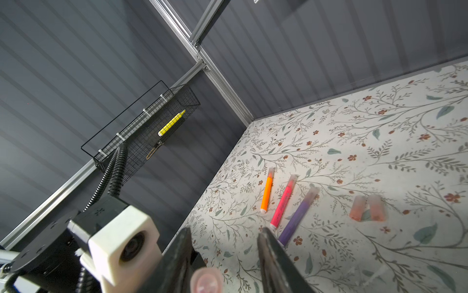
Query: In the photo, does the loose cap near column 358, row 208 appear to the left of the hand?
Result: Nope
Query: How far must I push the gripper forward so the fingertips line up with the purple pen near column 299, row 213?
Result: The purple pen near column 299, row 213 lies ahead of the gripper tips, along the gripper axis, by 17.4 centimetres.
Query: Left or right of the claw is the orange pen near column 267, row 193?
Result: In the photo, the orange pen near column 267, row 193 is found to the right of the gripper.
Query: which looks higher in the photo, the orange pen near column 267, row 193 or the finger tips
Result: In the photo, the orange pen near column 267, row 193 appears higher than the finger tips.
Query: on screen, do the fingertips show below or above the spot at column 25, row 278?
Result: In the camera image, the fingertips are above the spot at column 25, row 278.
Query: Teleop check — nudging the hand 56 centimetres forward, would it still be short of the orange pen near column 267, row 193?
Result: Nope
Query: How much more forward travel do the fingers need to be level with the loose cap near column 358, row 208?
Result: The axial distance from the jaws to the loose cap near column 358, row 208 is 13.2 centimetres.
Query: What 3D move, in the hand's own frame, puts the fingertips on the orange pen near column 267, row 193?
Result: Using the gripper's own axes, the move from the fingertips to the orange pen near column 267, row 193 is 11.5 centimetres right, 21.9 centimetres down and 26.8 centimetres forward.
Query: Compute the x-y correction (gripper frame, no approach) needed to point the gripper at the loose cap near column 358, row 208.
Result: Aligning the claw with the loose cap near column 358, row 208 in the gripper's own frame takes 22.3 centimetres right and 12.3 centimetres down.
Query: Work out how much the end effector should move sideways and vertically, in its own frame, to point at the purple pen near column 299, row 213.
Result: Aligning the claw with the purple pen near column 299, row 213 in gripper coordinates takes 15.3 centimetres right and 18.1 centimetres down.
